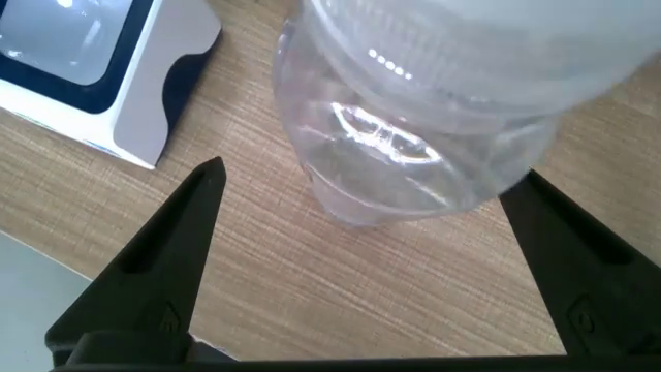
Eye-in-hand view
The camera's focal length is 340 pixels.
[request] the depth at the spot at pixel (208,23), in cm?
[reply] around 20.2 cm
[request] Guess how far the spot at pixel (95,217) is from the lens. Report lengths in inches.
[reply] around 8.5 in
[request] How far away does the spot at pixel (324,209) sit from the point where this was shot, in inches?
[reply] around 8.4 in
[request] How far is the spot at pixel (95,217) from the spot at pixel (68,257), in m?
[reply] around 0.029 m
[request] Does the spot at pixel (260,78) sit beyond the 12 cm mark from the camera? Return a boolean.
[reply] true
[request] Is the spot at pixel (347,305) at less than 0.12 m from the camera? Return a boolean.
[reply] false
